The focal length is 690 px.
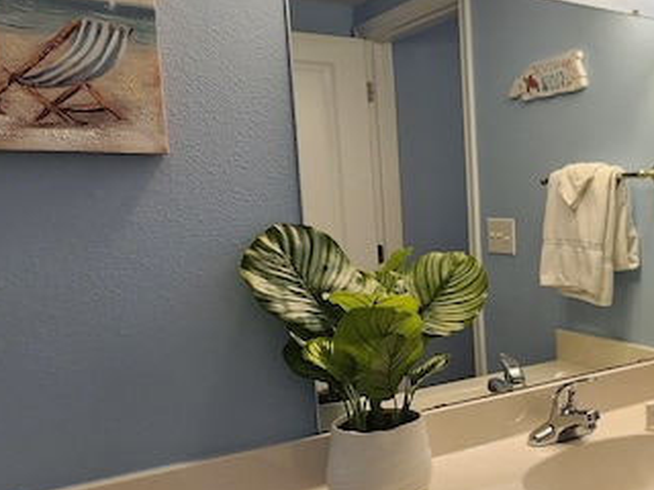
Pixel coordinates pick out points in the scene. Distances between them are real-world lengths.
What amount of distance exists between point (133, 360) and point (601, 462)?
98cm

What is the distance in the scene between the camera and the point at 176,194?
1199 mm

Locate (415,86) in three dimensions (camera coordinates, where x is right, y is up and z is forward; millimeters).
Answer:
(191, 331, 1451)

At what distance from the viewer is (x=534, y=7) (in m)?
1.54

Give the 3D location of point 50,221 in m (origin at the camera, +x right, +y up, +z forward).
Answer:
(-0.41, 0.03, 1.13)

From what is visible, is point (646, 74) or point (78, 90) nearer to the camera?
point (78, 90)

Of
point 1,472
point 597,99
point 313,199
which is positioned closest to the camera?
point 1,472

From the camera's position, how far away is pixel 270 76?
1.26m

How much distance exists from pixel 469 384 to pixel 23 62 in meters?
1.01

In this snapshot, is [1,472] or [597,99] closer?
[1,472]

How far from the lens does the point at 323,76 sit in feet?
4.36

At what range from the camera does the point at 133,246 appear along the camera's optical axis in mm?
1173

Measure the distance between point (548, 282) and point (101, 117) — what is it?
1.03 metres

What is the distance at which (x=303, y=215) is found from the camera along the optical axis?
4.22 ft

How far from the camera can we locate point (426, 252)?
144cm

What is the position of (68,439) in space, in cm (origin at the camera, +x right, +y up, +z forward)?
(-40, -31, 113)

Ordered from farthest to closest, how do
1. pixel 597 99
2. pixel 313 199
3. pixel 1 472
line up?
pixel 597 99 > pixel 313 199 > pixel 1 472

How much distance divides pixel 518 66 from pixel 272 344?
853 mm

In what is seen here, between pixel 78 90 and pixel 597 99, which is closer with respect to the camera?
pixel 78 90

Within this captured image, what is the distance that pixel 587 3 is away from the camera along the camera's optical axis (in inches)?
63.1

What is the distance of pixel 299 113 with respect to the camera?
1.29m

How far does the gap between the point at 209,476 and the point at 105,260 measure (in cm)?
40

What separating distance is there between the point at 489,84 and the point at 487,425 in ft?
2.50
